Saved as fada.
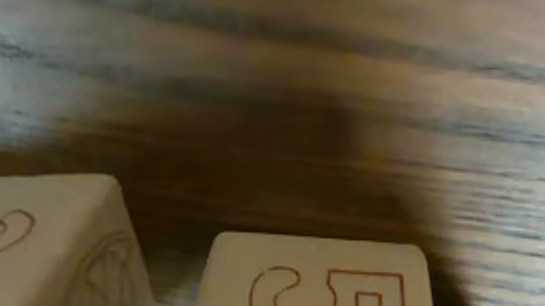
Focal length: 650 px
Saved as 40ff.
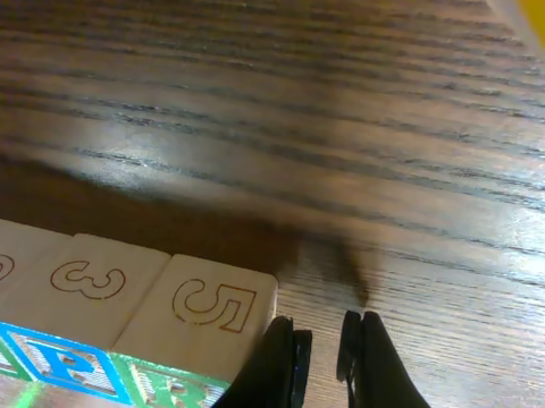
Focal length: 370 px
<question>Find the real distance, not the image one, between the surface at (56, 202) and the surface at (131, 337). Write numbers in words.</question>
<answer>Five centimetres.</answer>
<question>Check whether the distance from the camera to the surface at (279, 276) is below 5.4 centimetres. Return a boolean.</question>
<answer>False</answer>
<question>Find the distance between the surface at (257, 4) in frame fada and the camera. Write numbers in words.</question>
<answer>Eight centimetres.</answer>
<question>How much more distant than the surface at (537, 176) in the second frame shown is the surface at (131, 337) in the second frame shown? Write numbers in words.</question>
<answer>Two centimetres.</answer>
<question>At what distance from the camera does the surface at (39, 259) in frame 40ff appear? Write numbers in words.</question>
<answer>Ten centimetres.</answer>
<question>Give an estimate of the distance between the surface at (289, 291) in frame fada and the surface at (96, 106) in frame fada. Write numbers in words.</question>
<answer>Four centimetres.</answer>
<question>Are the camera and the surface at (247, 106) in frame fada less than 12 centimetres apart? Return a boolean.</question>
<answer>True</answer>
